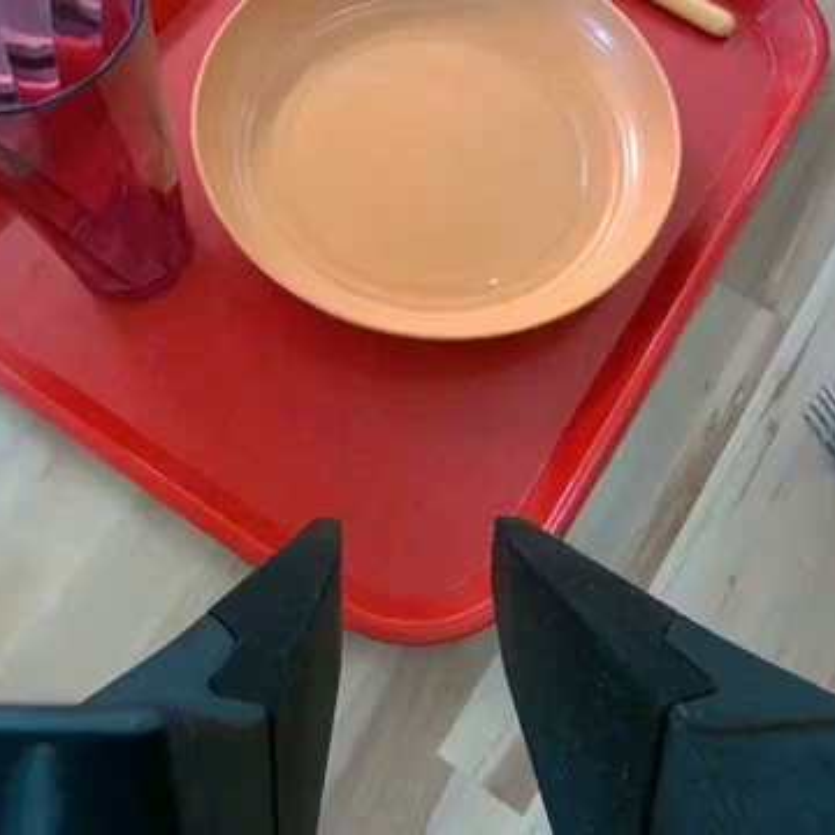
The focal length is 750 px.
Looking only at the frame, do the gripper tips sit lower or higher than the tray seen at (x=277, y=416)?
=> lower
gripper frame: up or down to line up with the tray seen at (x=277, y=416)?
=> down
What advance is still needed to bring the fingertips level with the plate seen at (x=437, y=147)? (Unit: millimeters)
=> 343 mm
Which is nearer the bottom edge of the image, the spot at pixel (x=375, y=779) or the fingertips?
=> the spot at pixel (x=375, y=779)
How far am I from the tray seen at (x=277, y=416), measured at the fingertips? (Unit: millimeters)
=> 262 mm
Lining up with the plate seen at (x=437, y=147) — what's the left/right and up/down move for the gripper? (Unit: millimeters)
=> 32 mm to the right and 58 mm up
